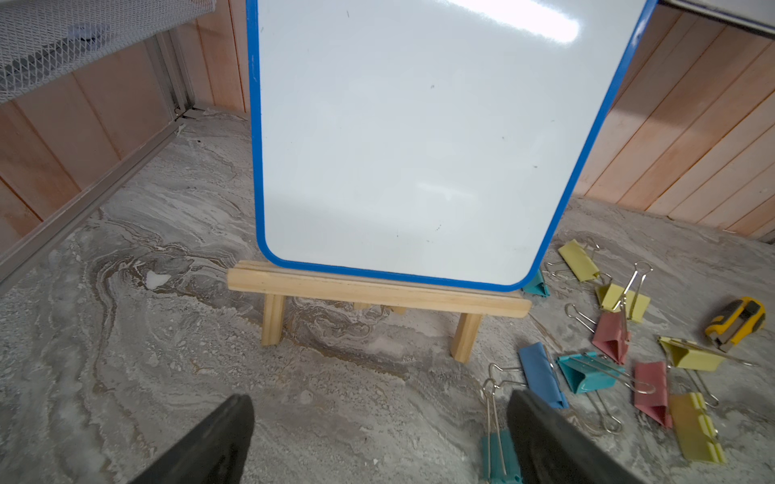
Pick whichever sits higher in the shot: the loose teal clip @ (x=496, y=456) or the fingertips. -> the fingertips
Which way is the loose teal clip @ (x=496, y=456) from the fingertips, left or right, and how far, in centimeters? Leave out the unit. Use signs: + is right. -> 8.5
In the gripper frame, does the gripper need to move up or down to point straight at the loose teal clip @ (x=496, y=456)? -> down
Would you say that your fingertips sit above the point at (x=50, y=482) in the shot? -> yes
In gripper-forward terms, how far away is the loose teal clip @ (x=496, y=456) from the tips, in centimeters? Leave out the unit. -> 5.1
